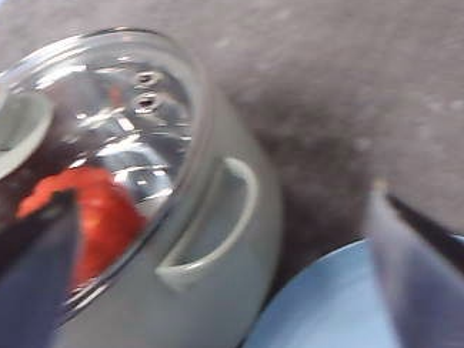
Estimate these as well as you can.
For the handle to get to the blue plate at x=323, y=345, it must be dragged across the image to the right.
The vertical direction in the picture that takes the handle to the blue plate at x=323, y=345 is down.
